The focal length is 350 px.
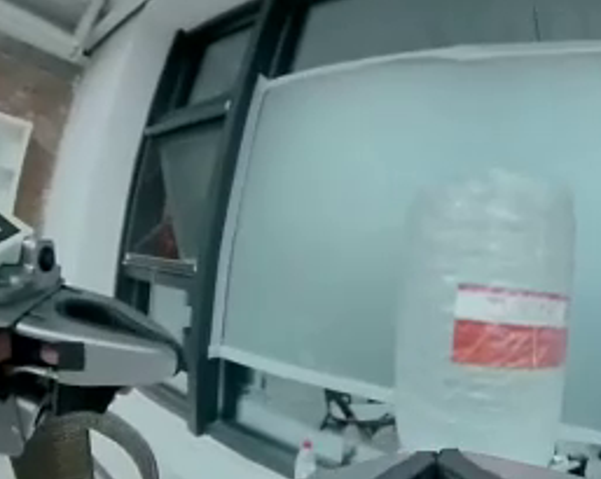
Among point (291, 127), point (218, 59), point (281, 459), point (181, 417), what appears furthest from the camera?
point (218, 59)

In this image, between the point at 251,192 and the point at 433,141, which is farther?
the point at 251,192

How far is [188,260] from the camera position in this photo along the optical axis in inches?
69.56

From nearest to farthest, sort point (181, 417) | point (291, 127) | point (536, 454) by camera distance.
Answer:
point (536, 454)
point (291, 127)
point (181, 417)

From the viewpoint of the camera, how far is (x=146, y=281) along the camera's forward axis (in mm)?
2042

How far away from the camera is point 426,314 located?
434 mm

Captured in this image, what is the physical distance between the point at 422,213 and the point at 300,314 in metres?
0.939

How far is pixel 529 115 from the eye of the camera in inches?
34.33

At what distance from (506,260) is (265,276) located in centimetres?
118.9

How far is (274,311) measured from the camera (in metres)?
1.427

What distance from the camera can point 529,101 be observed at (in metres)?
0.878

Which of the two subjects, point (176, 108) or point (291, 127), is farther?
point (176, 108)

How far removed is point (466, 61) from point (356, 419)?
4.555 feet

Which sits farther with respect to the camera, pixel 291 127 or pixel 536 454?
pixel 291 127

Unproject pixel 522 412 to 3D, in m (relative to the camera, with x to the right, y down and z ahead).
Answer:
(0.252, 0.213, 0.333)

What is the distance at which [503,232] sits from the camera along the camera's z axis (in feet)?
1.200

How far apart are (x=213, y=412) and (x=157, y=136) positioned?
157.5cm

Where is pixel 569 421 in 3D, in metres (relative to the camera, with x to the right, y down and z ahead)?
(0.682, 0.502, 0.674)

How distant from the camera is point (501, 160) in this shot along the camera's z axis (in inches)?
35.96

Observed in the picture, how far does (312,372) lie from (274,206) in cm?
66.6

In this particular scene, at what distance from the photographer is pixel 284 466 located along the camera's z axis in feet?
4.146

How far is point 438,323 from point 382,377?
0.754 m

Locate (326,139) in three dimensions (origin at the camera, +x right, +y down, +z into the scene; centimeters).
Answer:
(8.6, -38.4, 137.3)
